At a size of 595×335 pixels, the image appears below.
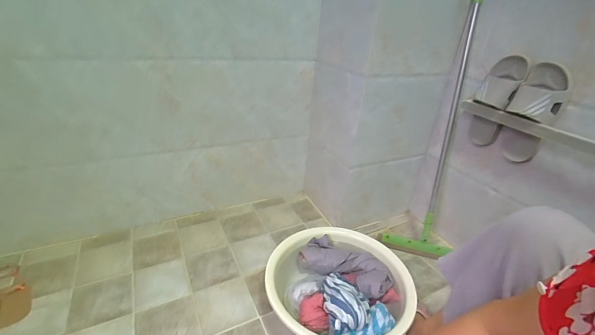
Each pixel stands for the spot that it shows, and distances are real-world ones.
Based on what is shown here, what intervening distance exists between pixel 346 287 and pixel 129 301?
1.981 ft

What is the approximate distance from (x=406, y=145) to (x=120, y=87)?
0.959m

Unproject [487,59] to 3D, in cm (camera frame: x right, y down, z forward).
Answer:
(56.8, -32.5, 86.4)

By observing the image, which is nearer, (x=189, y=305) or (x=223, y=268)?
(x=189, y=305)

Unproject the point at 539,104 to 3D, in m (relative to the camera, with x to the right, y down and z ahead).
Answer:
(0.604, -0.156, 0.718)

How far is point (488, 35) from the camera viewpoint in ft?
2.757

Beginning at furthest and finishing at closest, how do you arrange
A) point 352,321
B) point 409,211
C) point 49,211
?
point 409,211 > point 49,211 > point 352,321

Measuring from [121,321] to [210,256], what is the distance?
0.293m

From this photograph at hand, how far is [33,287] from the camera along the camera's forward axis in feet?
2.709

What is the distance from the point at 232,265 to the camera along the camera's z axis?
3.103 feet

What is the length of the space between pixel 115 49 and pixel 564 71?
1.162 metres

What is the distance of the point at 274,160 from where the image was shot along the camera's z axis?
1.191 meters

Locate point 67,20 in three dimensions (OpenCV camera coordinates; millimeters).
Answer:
(-613, -392, 769)

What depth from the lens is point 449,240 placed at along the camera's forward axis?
1.066 metres

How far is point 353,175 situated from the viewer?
3.283ft

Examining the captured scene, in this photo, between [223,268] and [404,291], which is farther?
[223,268]

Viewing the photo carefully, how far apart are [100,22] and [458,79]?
107.6cm

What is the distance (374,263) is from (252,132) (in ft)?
2.038

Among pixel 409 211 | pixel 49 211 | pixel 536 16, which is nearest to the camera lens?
pixel 536 16

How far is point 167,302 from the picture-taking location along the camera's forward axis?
807 mm

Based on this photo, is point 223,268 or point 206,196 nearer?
point 223,268

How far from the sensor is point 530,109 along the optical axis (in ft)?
2.389

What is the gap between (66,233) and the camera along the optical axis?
3.229ft
